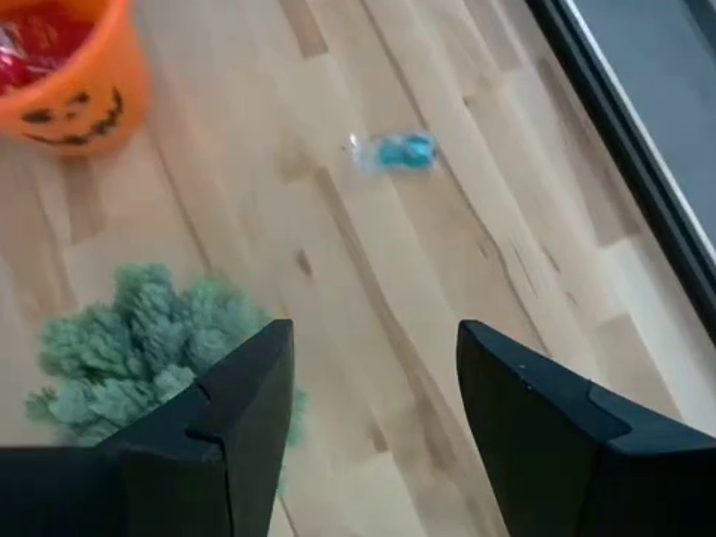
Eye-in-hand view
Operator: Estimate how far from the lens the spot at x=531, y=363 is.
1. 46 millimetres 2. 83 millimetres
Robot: 2
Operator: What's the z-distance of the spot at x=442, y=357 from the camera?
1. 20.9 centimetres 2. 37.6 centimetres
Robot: 2
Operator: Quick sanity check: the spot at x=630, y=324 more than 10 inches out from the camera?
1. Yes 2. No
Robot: 1
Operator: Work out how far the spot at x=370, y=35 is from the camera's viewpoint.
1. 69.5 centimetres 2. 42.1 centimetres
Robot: 2
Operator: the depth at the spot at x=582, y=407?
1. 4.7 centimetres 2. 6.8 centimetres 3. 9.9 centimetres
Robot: 2
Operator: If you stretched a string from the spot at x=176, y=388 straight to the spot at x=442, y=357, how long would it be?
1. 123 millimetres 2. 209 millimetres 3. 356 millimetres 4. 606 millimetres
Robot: 2
